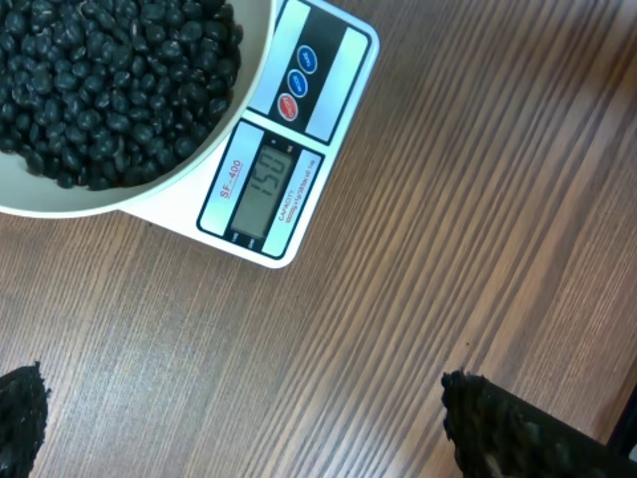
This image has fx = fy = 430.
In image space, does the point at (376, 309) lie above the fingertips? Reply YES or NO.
YES
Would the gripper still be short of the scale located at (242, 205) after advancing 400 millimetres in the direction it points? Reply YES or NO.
NO
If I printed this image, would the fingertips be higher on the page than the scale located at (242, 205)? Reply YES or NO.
NO
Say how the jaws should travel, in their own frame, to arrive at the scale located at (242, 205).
left: 7 millimetres, down: 20 millimetres, forward: 165 millimetres
